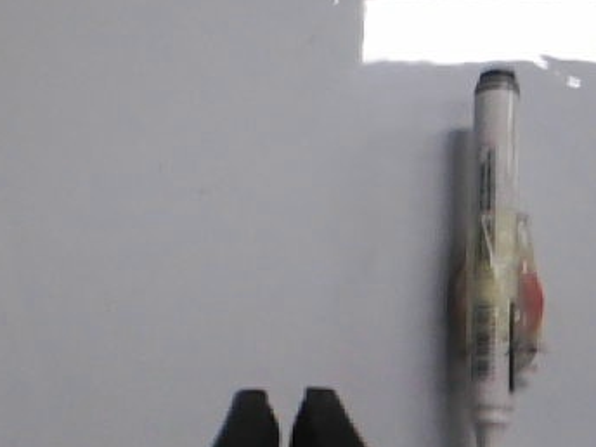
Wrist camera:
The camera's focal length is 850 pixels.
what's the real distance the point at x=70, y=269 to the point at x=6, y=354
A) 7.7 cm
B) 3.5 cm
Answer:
B) 3.5 cm
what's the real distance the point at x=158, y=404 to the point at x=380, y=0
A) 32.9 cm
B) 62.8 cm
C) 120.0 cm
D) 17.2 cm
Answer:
D) 17.2 cm
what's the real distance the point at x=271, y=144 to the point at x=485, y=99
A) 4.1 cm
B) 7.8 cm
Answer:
B) 7.8 cm
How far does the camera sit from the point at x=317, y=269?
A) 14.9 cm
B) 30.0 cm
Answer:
B) 30.0 cm
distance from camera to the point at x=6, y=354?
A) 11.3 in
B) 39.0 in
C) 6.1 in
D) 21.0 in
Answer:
A) 11.3 in
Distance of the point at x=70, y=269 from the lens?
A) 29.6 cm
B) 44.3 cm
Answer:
A) 29.6 cm
